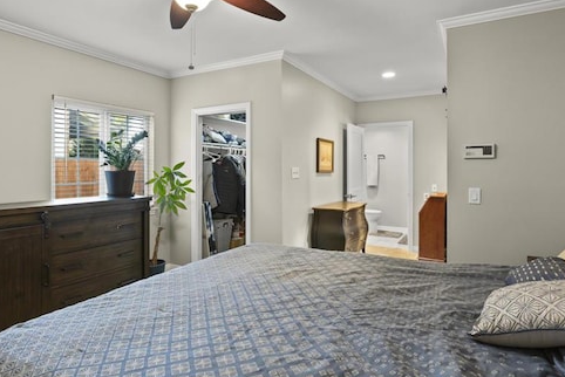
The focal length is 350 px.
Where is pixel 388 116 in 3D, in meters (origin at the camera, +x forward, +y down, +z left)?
(5.75, -1.21, -1.77)

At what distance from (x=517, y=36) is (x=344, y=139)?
2.92m

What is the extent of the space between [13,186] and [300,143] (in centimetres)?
281

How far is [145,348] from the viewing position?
109cm

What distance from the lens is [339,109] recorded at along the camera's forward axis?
205 inches

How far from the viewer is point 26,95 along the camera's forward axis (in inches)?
116

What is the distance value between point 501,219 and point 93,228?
336cm

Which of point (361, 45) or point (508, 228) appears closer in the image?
point (508, 228)

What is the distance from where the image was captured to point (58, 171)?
3.28 metres

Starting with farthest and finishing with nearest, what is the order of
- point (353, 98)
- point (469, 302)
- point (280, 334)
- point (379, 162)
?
point (379, 162), point (353, 98), point (469, 302), point (280, 334)

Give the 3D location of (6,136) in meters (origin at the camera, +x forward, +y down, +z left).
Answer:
(2.83, -0.44, 2.32)

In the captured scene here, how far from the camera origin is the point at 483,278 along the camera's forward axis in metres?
1.81

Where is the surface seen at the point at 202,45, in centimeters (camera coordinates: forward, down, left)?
(331, -142, 79)

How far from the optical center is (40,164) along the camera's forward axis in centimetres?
309

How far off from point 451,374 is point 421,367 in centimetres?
9

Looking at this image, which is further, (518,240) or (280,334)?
(518,240)

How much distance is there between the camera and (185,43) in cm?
328

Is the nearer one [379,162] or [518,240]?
[518,240]

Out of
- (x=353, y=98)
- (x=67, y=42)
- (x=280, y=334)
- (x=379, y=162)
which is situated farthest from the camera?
(x=379, y=162)

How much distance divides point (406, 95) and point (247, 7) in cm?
421

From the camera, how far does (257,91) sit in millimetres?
3736

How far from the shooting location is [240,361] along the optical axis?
1.04m

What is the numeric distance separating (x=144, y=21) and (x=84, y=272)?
218cm
